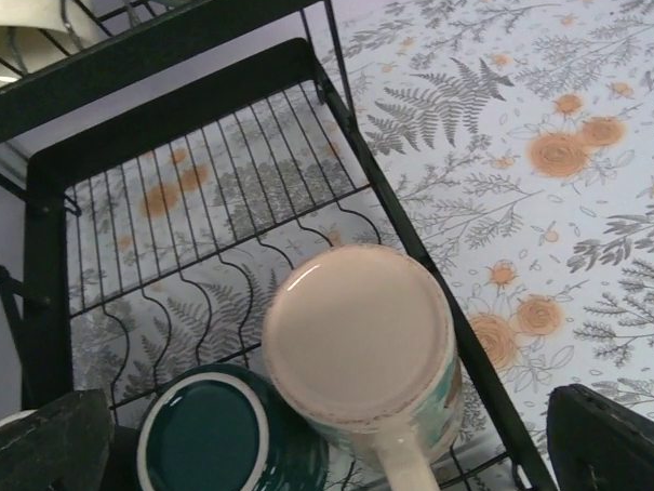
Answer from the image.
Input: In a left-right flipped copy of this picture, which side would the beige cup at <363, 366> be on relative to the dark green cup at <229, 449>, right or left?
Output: left
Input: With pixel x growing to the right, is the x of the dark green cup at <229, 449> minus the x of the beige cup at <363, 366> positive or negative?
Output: negative
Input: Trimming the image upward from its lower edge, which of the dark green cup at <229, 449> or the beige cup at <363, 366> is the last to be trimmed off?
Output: the beige cup
